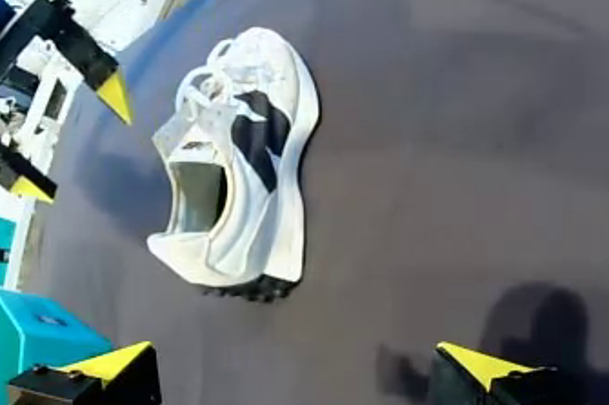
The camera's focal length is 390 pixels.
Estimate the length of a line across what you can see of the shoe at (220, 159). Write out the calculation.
True size ≈ 12.3 cm
Opposite edges: (160, 153), (298, 168)
Size in the image = √((298 − 160)² + (168 − 153)²) = 139 px
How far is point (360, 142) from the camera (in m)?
0.331
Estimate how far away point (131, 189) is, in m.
0.566
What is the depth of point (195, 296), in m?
0.402
